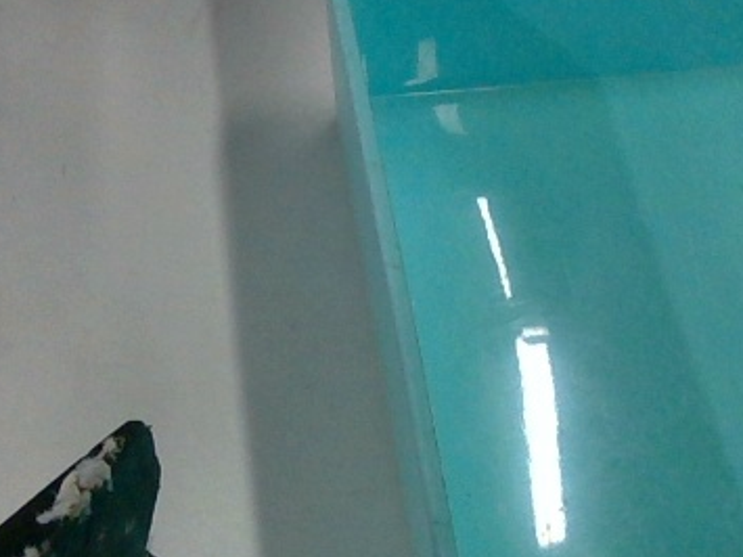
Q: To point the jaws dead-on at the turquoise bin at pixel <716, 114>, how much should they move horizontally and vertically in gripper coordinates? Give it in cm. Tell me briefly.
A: Move the gripper 9.6cm to the right and 4.4cm down.
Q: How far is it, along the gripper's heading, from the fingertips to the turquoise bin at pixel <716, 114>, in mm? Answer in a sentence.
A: The fingertips would come level with the turquoise bin at pixel <716, 114> after a forward move of 223mm.
